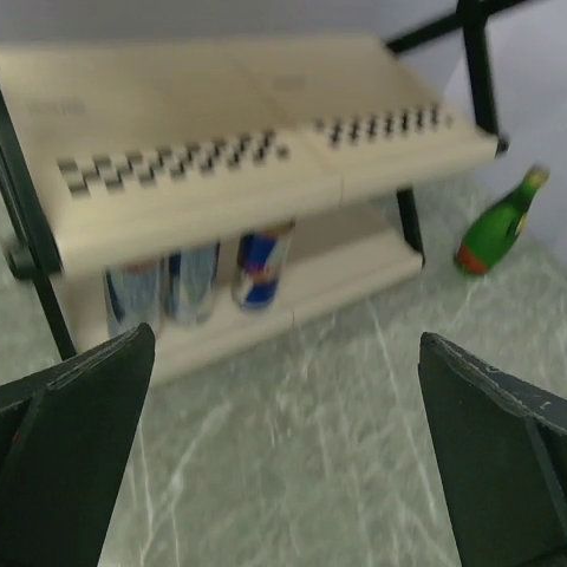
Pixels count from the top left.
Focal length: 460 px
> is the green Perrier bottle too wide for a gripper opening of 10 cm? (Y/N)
N
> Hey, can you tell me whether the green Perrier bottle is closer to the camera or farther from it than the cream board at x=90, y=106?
Farther
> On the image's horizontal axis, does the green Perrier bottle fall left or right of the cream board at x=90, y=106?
Right
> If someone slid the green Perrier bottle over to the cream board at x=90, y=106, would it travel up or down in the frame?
Up
